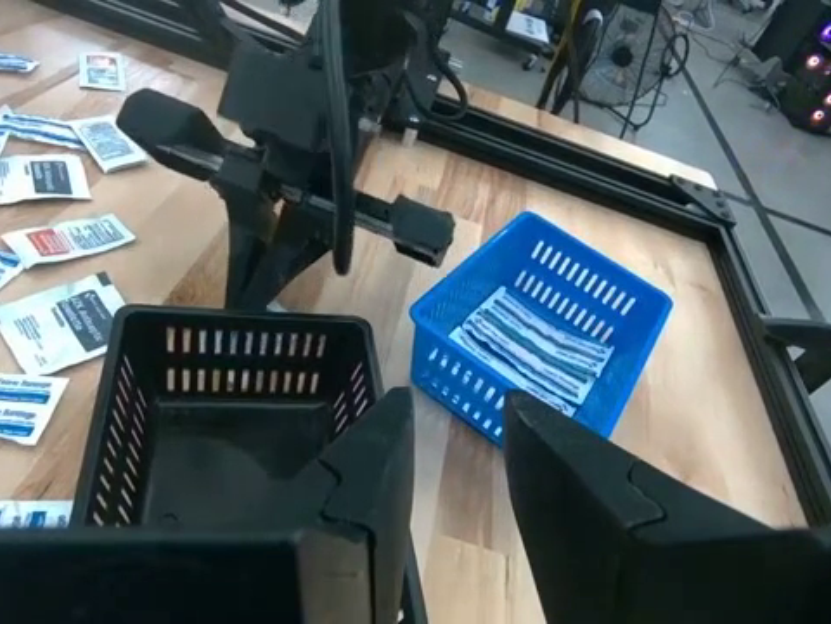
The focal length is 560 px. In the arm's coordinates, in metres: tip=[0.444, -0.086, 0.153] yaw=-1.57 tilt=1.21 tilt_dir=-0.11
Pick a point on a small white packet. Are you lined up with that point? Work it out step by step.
Small white packet: pixel (56, 323)
Spot straight below the gripper: below the image
Gap right in the image ≈ -0.152 m
Gap up in the image ≈ 0.140 m
Image right, in the arm's axes = (cos(yaw), sin(yaw)) = (cos(-1.57), sin(-1.57)) = (0.001, -1.000)
Image up, in the arm's axes = (-sin(yaw), cos(yaw)) = (1.000, 0.001)
Move = gap right × image right + gap up × image up = -0.152 × (0.001, -1.000) + 0.140 × (1.000, 0.001) = (0.140, 0.152) m
New position = tip + move = (0.444, -0.086) + (0.140, 0.152) = (0.584, 0.066) m
Length of the move = √(0.140² + 0.152²) = 0.207 m
Lined up (within 0.02 m)? 0.207 ≥ 0.02, so no
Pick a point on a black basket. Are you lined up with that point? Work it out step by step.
Black basket: pixel (203, 364)
Spot straight below the gripper: below the image
Gap right in the image ≈ -0.071 m
Gap up in the image ≈ 0.112 m
Image right, in the arm's axes = (cos(yaw), sin(yaw)) = (cos(-1.57), sin(-1.57)) = (0.001, -1.000)
Image up, in the arm's axes = (-sin(yaw), cos(yaw)) = (1.000, 0.001)
Move = gap right × image right + gap up × image up = -0.071 × (0.001, -1.000) + 0.112 × (1.000, 0.001) = (0.112, 0.071) m
New position = tip + move = (0.444, -0.086) + (0.112, 0.071) = (0.556, -0.015) m
Length of the move = √(0.112² + 0.071²) = 0.133 m
Lined up (within 0.02 m)? 0.133 ≥ 0.02, so no
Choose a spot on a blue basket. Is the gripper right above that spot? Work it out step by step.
Blue basket: pixel (584, 293)
Spot straight below the gripper: below the image
Gap right in the image ≈ 0.154 m
Gap up in the image ≈ 0.228 m
Image right, in the arm's axes = (cos(yaw), sin(yaw)) = (cos(-1.57), sin(-1.57)) = (0.001, -1.000)
Image up, in the arm's axes = (-sin(yaw), cos(yaw)) = (1.000, 0.001)
Move = gap right × image right + gap up × image up = 0.154 × (0.001, -1.000) + 0.228 × (1.000, 0.001) = (0.228, -0.154) m
New position = tip + move = (0.444, -0.086) + (0.228, -0.154) = (0.672, -0.240) m
Length of the move = √(0.228² + (-0.154)²) = 0.275 m
Lined up (within 0.02 m)? 0.275 ≥ 0.02, so no
